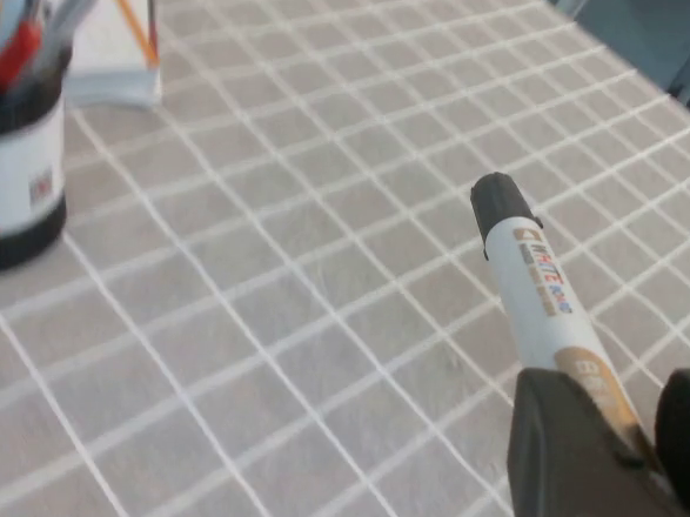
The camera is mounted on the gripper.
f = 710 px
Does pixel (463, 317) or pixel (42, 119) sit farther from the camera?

pixel (463, 317)

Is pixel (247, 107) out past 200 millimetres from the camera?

Yes.

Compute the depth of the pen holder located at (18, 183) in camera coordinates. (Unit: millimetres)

312

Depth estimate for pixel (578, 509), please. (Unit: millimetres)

67

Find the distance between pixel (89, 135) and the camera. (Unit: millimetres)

416

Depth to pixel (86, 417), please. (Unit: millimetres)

304

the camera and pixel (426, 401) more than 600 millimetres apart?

No.

